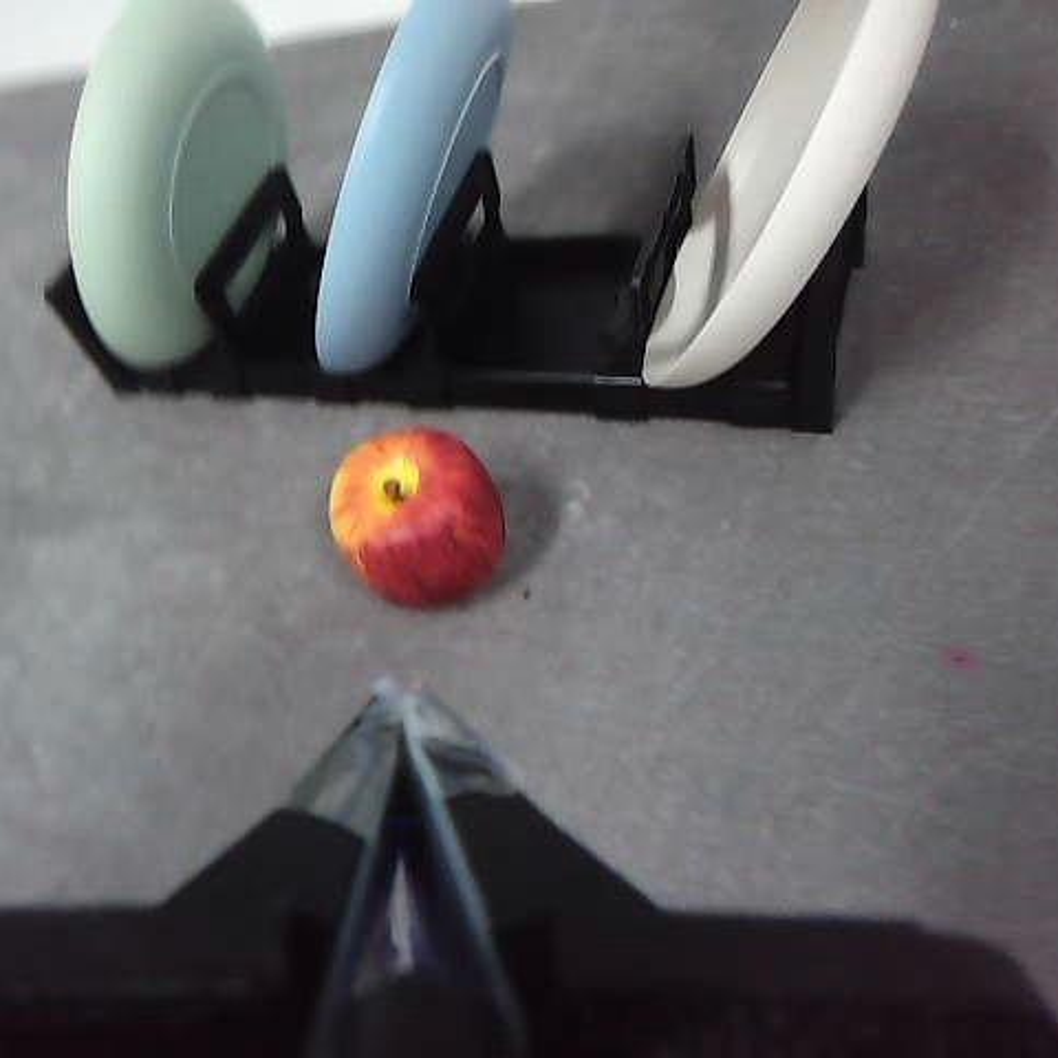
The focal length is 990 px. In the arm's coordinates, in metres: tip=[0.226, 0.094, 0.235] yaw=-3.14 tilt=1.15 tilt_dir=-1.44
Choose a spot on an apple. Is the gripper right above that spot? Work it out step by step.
Apple: pixel (419, 519)
Going straight down, the gripper lands: below the picture
Gap right in the picture ~ -0.038 m
Gap up in the picture ~ 0.194 m
Picture right, in the arm's axes = (cos(yaw), sin(yaw)) = (cos(-3.14), sin(-3.14)) = (-1.000, -0.002)
Picture up, in the arm's axes = (-sin(yaw), cos(yaw)) = (0.002, -1.000)
Move = gap right * picture right + gap up * picture up = -0.038 * (-1.000, -0.002) + 0.194 * (0.002, -1.000) = (0.038, -0.194) m
New position = tip + move = (0.226, 0.094) + (0.038, -0.194) = (0.264, -0.100) m
Distance to move = sqrt(0.038**2 + (-0.194)**2) = 0.198 m
Lined up (within 0.02 m)? 0.198 >= 0.02, so no
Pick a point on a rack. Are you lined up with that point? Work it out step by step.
Rack: pixel (563, 331)
Going straight down, the gripper lands: below the picture
Gap right in the picture ~ 0.030 m
Gap up in the picture ~ 0.345 m
Picture right, in the arm's axes = (cos(yaw), sin(yaw)) = (cos(-3.14), sin(-3.14)) = (-1.000, -0.002)
Picture up, in the arm's axes = (-sin(yaw), cos(yaw)) = (0.002, -1.000)
Move = gap right * picture right + gap up * picture up = 0.030 * (-1.000, -0.002) + 0.345 * (0.002, -1.000) = (-0.029, -0.345) m
New position = tip + move = (0.226, 0.094) + (-0.029, -0.345) = (0.197, -0.251) m
Distance to move = sqrt((-0.029)**2 + (-0.345)**2) = 0.346 m
Lined up (within 0.02 m)? 0.346 >= 0.02, so no
